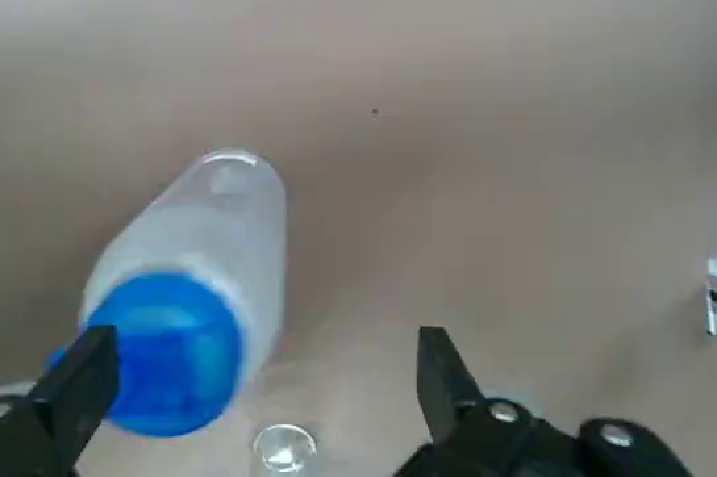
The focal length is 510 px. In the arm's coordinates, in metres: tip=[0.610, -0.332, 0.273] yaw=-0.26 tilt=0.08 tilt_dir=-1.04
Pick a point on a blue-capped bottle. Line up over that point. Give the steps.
Blue-capped bottle: pixel (188, 283)
Going straight down, the gripper lands at: (275, 171)
Offset right in the picture ≈ -0.032 m
Offset up in the picture ≈ 0.002 m
Picture right, in the arm's axes = (cos(yaw), sin(yaw)) = (cos(-0.26), sin(-0.26)) = (0.966, -0.257)
Picture up, in the arm's axes = (-sin(yaw), cos(yaw)) = (0.257, 0.966)
Move = offset right · picture right + offset up · picture up = -0.032 · (0.966, -0.257) + 0.002 · (0.257, 0.966) = (-0.030, 0.010) m
Target = tip + move = (0.610, -0.332) + (-0.030, 0.010) = (0.580, -0.322) m
Distance to move = √((-0.030)² + 0.010²) = 0.032 m
Lined up already (within 0.02 m)? 0.032 ≥ 0.02, so no
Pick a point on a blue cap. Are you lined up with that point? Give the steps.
Blue cap: pixel (180, 346)
Going straight down, the gripper lands at: (275, 171)
Offset right in the picture ≈ -0.032 m
Offset up in the picture ≈ -0.014 m
Picture right, in the arm's axes = (cos(yaw), sin(yaw)) = (cos(-0.26), sin(-0.26)) = (0.966, -0.257)
Picture up, in the arm's axes = (-sin(yaw), cos(yaw)) = (0.257, 0.966)
Move = offset right · picture right + offset up · picture up = -0.032 · (0.966, -0.257) + (-0.014) · (0.257, 0.966) = (-0.035, -0.005) m
Target = tip + move = (0.610, -0.332) + (-0.035, -0.005) = (0.575, -0.337) m
Distance to move = √((-0.035)² + (-0.005)²) = 0.035 m
Lined up (within 0.02 m)? 0.035 ≥ 0.02, so no
